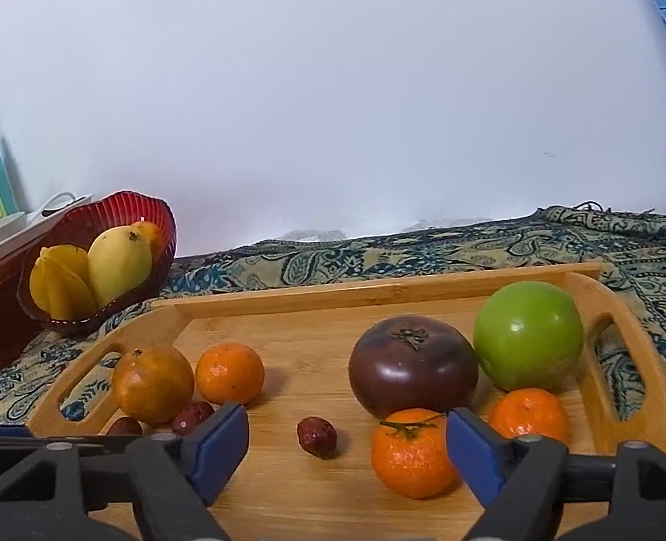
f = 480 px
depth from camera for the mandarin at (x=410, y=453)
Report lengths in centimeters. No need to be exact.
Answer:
19 centimeters
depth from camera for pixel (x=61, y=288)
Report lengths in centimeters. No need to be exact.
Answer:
45 centimeters
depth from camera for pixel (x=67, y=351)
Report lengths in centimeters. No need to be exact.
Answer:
46 centimeters
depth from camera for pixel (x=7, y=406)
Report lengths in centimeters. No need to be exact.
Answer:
36 centimeters
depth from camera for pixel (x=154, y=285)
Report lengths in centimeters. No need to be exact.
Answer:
51 centimeters
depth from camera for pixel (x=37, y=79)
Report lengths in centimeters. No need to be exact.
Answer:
68 centimeters
